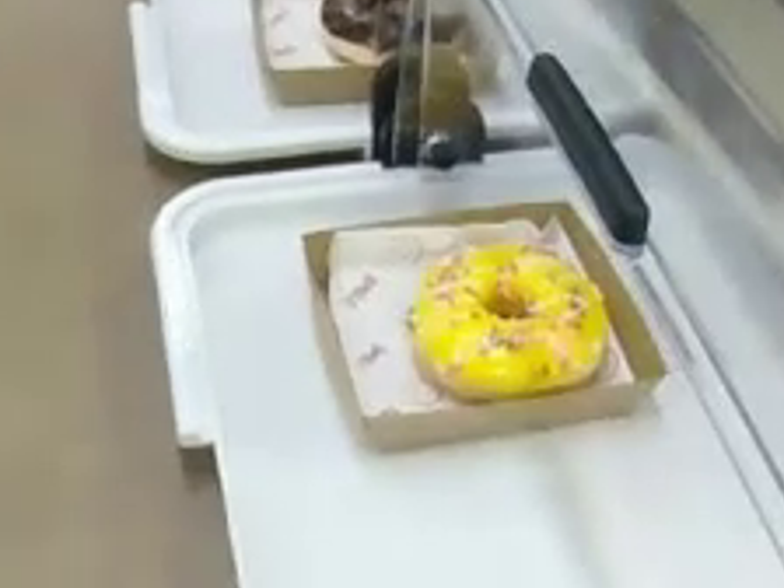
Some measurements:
width of the yellow donut located at <509, 327>?
about 92 mm
how far is the cardboard box located at <393, 432> from the yellow donut located at <509, 327> in real life
about 73 mm
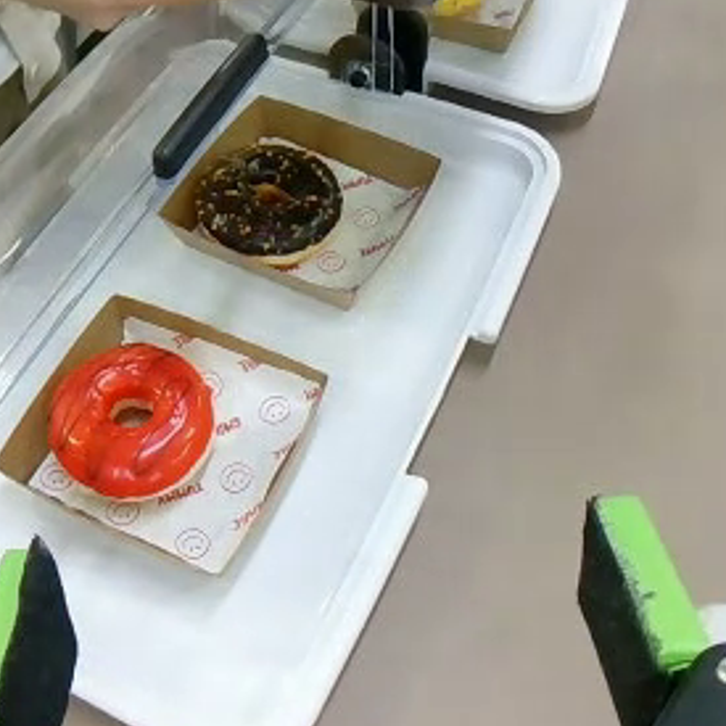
width of the red donut located at <112, 452>?
about 85 mm
how far is the red donut located at <112, 452> from the cardboard tray located at <270, 117> in real life
about 276 mm
